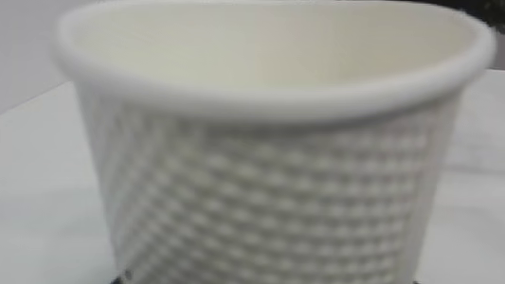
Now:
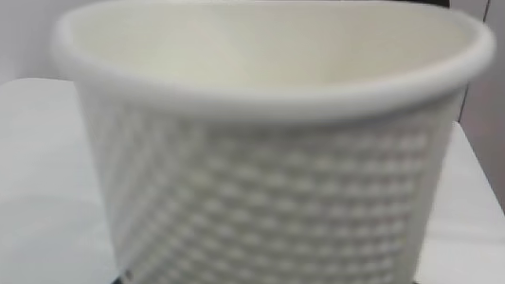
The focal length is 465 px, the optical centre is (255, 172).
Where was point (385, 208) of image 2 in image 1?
moved
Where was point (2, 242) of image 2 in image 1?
hidden
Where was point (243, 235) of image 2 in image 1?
moved
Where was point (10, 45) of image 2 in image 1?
hidden
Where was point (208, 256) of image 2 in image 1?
moved
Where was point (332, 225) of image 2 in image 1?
moved
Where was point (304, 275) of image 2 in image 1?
moved
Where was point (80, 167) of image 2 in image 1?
hidden
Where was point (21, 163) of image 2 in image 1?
hidden
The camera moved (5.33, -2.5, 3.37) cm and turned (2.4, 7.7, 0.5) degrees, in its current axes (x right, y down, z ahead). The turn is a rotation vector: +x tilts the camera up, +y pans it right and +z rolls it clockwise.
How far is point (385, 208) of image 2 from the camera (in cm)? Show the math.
Same point in image 1: it moved, so can't triangulate
Depth ≈ 6.6 cm
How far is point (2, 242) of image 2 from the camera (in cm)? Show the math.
Same point in image 1: hidden, so can't triangulate
Depth ≈ 32.3 cm
